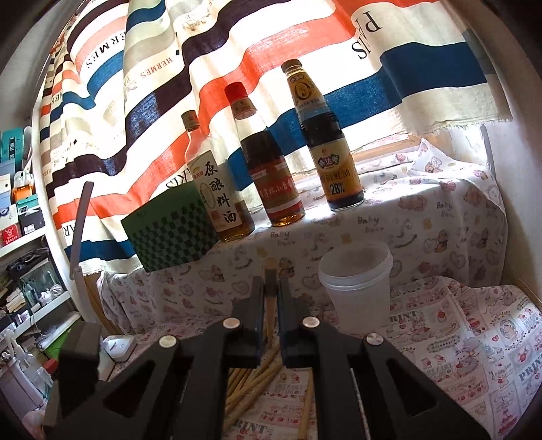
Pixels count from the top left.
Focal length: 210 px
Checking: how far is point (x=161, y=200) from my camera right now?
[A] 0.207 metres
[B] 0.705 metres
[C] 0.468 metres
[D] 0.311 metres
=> [D]
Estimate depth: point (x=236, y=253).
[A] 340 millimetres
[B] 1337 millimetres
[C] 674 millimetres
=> [A]
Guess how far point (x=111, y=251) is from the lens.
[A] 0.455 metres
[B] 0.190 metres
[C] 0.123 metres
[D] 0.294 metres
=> [A]
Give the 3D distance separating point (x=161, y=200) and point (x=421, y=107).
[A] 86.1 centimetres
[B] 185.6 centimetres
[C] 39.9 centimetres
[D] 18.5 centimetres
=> [C]
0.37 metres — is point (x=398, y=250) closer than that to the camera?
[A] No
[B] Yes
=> [B]
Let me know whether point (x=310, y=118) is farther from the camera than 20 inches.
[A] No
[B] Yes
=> [A]
